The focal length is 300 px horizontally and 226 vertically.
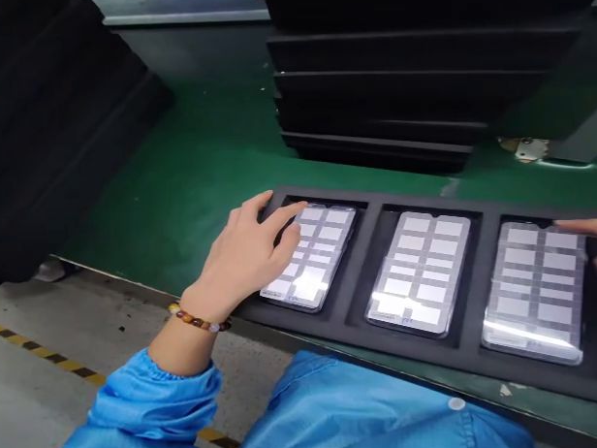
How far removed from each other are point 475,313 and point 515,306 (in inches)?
1.63

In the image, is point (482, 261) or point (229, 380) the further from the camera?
point (229, 380)

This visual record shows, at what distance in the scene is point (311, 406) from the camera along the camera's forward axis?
36.0 centimetres

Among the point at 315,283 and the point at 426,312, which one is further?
the point at 315,283

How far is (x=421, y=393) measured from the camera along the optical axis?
1.101 feet

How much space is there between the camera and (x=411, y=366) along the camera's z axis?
0.264 metres

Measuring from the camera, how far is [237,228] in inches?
13.37

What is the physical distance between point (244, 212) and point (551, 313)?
12.88 inches

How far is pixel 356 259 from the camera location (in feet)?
1.033

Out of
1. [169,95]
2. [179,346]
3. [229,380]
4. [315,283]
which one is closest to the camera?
[179,346]

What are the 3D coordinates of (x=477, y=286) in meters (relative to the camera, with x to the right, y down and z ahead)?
(0.169, 0.078, 0.276)

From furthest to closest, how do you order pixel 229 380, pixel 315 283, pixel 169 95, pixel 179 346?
pixel 229 380
pixel 169 95
pixel 315 283
pixel 179 346

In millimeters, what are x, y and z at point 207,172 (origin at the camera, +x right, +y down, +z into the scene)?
(-137, -100, 475)

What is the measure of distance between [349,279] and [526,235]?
0.185 meters

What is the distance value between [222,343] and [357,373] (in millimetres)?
812

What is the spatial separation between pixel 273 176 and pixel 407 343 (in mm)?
335

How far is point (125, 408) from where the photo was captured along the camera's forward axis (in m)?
0.240

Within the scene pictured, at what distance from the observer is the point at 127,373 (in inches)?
10.43

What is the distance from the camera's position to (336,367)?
0.403 m

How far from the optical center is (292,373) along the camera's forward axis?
43.7 centimetres

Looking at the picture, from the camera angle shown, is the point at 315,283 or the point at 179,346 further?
the point at 315,283

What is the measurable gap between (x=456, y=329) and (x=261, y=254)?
20.8cm

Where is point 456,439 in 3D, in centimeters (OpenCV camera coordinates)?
(15.0, 26.9, 25.0)
